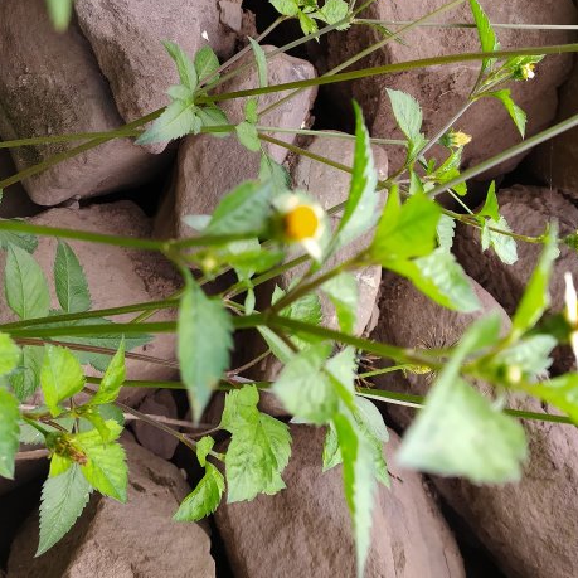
Does the serrated green leaf at pixel (465, 423) have a width larger than 7 cm?
a: Yes
b: No
b
Distance of the brown rock at pixel (51, 96) from the lens?
a: 37.0 cm
b: 22.3 cm
c: 61.6 cm
d: 102.3 cm
c
How far off is the serrated green leaf at pixel (465, 423) from the brown rock at pixel (51, 96)?
a: 40.6 cm
b: 67.3 cm
a
